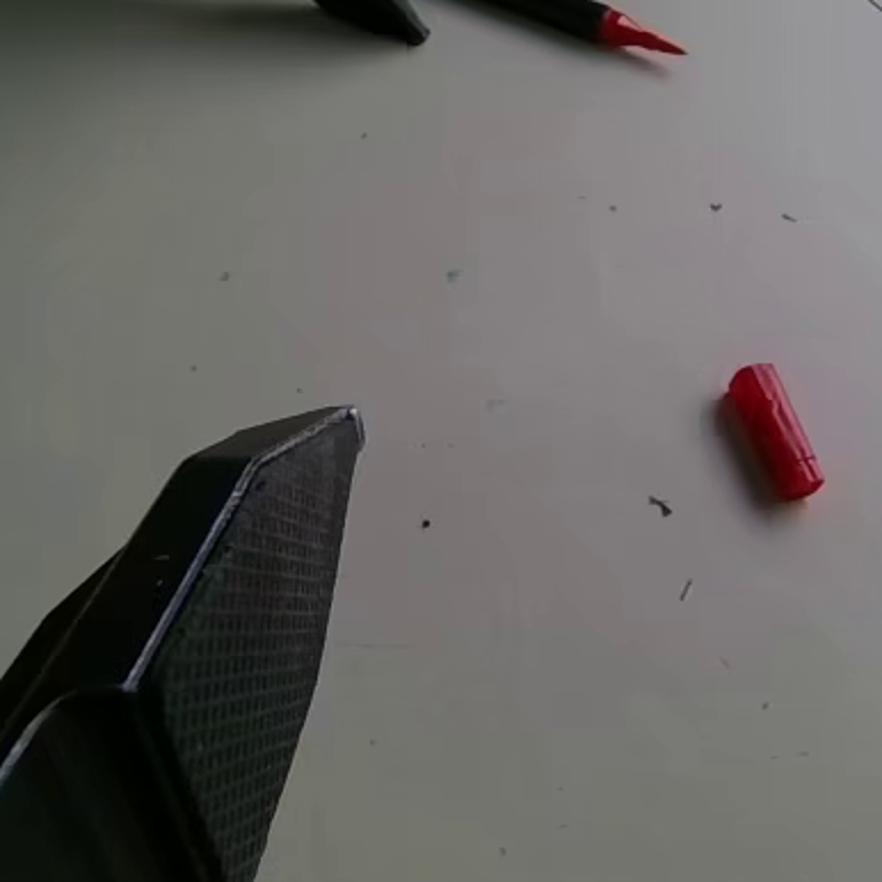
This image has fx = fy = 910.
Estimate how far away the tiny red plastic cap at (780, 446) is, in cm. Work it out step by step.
Actual size ≈ 3.5 cm
Endpoints: (743, 369), (804, 496)
Size in the image = sqrt((804 - 743)^2 + (496 - 369)^2) = 141 px
Depth = focal length * actual size / size in the image = 910 * 3.5 / 141 = 22.6 cm
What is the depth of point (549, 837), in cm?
16.6
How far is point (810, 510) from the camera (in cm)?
21.6
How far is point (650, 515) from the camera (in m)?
0.209
